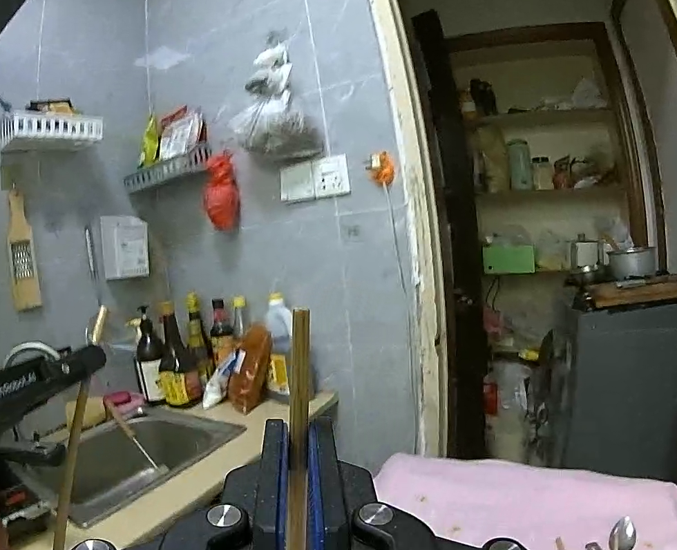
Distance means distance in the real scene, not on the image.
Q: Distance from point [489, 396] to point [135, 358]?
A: Around 135.8 centimeters
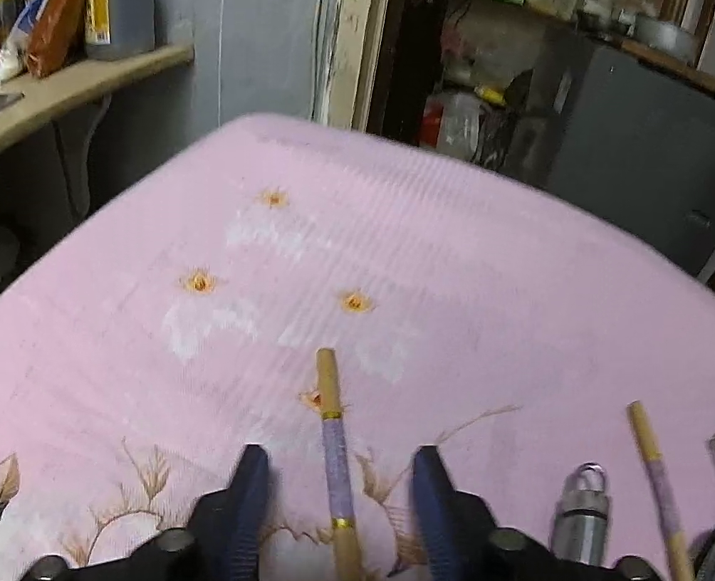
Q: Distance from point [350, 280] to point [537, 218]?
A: Around 13.4 centimeters
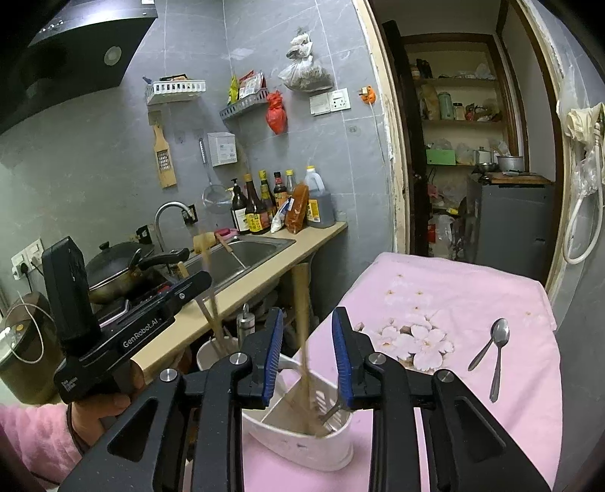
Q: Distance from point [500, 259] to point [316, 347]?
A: Around 111.3 centimeters
